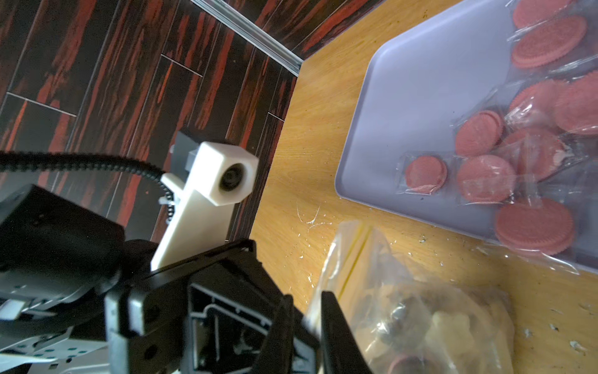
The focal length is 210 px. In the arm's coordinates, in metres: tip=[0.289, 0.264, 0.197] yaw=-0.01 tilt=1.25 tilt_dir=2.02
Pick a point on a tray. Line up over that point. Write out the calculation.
Tray: at (434, 70)
Where the gripper would land: (303, 304)
Error right in the image ≈ 0.058 m
Error up in the image ≈ 0.272 m
Image right, in the arm's axes = (cos(yaw), sin(yaw)) = (cos(-0.01), sin(-0.01)) = (1.000, -0.010)
Image up, in the arm's axes = (-sin(yaw), cos(yaw)) = (0.010, 1.000)
Move = error right * image right + error up * image up = 0.058 * (1.000, -0.010) + 0.272 * (0.010, 1.000) = (0.061, 0.271) m
Goal = tip + move = (0.289, 0.264) + (0.061, 0.271) = (0.350, 0.535) m
Distance to move = sqrt(0.061^2 + 0.271^2) = 0.278 m
Lined up to begin with (within 0.02 m)? 0.278 >= 0.02, so no
